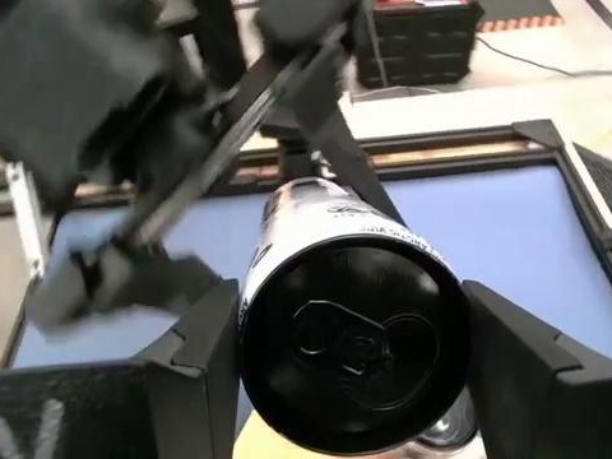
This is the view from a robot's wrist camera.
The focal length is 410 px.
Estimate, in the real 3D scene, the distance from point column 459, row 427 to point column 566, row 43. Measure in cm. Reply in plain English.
About 262.3 cm apart.
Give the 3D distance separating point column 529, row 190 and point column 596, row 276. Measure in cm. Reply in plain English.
Somewhere around 14.4 cm.
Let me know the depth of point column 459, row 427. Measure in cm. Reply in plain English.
Estimated at 24.6 cm.
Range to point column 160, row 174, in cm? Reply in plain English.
Somewhere near 17.1 cm.
